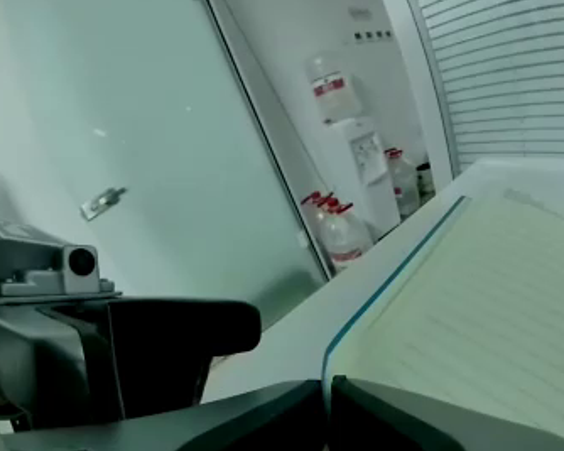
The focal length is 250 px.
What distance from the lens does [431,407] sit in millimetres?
62

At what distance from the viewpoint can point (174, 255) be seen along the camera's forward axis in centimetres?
115.5

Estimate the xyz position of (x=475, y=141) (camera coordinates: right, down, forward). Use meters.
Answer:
(0.381, -0.182, 0.418)

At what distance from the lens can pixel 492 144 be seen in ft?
1.269

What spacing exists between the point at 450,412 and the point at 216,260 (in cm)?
124.2

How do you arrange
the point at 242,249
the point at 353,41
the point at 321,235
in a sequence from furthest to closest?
1. the point at 353,41
2. the point at 321,235
3. the point at 242,249

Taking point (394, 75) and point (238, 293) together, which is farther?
point (394, 75)

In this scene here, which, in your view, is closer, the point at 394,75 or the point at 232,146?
the point at 232,146

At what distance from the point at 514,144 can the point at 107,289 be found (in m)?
0.603

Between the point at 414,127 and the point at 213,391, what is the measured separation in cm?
231.9

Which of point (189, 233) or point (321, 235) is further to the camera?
point (321, 235)

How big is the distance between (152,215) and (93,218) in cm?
25.2

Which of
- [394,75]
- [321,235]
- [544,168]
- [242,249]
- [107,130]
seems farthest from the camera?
[394,75]

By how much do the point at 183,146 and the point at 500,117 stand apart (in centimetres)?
113.4

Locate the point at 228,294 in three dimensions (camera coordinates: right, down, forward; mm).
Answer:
(-277, 348, 1281)

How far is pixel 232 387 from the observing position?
20.4 cm

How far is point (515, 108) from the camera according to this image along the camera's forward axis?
12.55 inches

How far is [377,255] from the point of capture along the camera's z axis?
0.278 meters

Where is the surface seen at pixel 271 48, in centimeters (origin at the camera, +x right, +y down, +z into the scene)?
(-9.7, -106.7, 141.4)

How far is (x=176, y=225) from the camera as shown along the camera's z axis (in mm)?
1143

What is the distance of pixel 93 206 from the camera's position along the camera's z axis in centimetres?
98.7

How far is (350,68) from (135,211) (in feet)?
5.343

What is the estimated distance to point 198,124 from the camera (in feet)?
3.700
